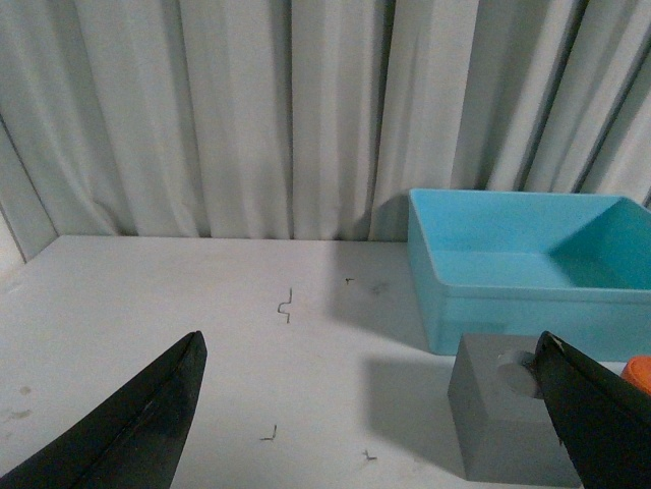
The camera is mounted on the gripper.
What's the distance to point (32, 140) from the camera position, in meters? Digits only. 0.569
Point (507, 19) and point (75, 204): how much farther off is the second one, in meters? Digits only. 0.133
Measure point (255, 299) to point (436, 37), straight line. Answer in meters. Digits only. 0.393
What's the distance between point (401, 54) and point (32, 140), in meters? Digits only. 0.521
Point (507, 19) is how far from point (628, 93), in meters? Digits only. 0.196
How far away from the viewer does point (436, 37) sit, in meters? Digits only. 0.482
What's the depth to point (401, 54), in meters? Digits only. 0.495
